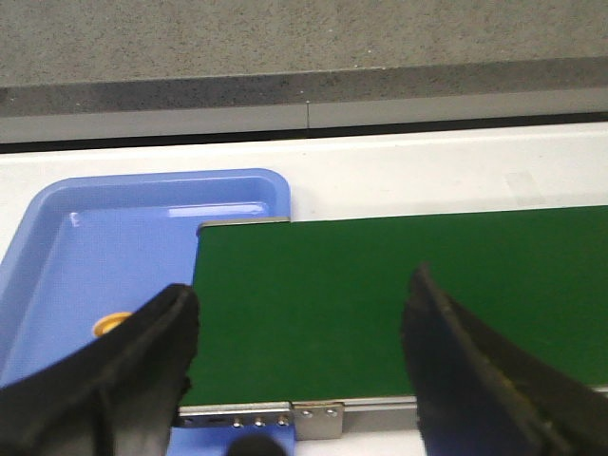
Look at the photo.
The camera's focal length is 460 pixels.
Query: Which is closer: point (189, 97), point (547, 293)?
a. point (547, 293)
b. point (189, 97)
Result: a
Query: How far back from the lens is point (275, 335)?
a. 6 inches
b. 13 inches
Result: b
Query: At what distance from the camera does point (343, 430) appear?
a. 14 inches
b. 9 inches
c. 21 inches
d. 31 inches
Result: a
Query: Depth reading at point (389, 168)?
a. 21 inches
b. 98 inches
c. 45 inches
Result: a
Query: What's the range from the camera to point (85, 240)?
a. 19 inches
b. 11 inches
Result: a
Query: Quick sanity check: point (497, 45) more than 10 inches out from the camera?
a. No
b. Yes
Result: b
